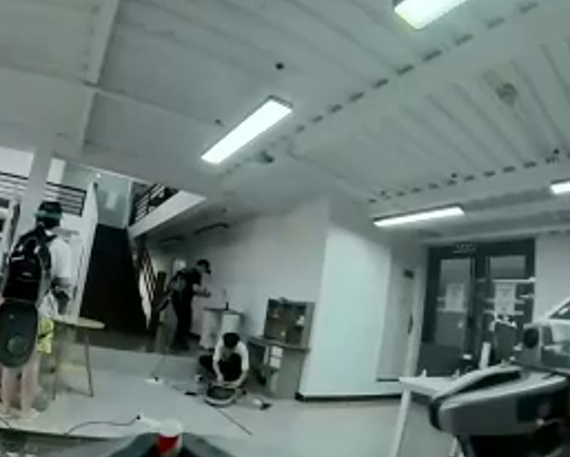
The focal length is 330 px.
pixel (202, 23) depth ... 80.9 inches.
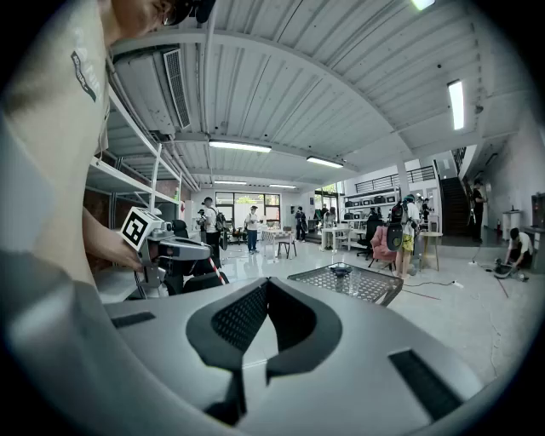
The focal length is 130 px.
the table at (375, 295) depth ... 21.2 inches.
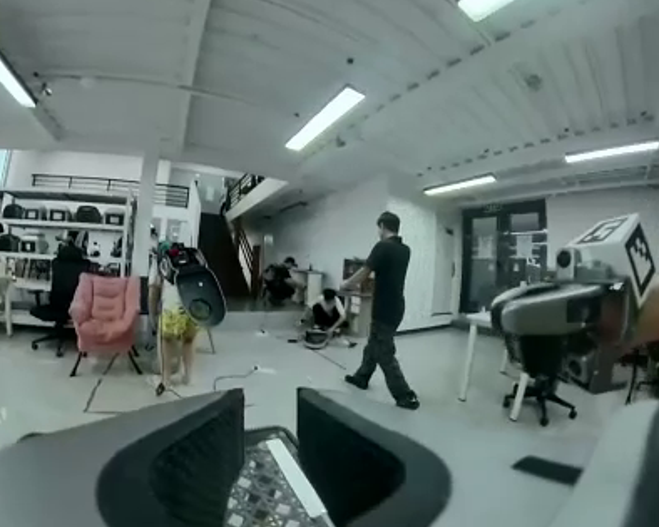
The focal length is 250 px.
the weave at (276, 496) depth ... 13.2 inches.
